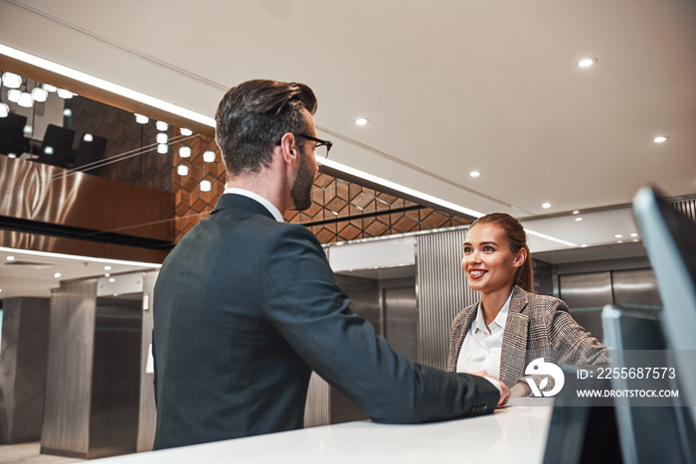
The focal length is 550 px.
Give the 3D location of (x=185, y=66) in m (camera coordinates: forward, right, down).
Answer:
(2.89, -0.85, -0.87)

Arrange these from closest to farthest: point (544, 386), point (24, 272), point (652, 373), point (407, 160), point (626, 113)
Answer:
point (652, 373), point (544, 386), point (626, 113), point (407, 160), point (24, 272)

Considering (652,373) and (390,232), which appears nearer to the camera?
(652,373)

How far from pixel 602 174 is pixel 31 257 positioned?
591 centimetres

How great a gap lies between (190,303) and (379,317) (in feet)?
19.8

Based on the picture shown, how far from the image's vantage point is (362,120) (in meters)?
3.64

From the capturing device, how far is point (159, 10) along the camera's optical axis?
2.38 metres

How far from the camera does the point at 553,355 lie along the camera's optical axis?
138 cm

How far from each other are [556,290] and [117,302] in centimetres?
568

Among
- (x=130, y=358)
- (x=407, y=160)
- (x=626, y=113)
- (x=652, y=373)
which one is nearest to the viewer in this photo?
(x=652, y=373)

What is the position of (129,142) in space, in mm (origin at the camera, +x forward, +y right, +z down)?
(6934, -2738, -1123)

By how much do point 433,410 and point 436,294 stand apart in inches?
217

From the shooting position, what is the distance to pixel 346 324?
80 cm

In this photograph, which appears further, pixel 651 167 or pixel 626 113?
pixel 651 167

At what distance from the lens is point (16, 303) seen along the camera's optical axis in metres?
6.17

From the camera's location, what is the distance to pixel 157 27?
2.51 m

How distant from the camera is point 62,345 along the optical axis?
22.7ft

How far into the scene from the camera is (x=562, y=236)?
19.3ft

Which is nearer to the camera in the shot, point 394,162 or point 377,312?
point 394,162

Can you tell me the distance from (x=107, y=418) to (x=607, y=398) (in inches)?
319

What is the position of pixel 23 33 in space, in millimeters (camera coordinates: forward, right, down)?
(2512, -1475, -904)

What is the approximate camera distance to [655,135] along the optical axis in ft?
12.8

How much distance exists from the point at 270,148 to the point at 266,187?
80 mm
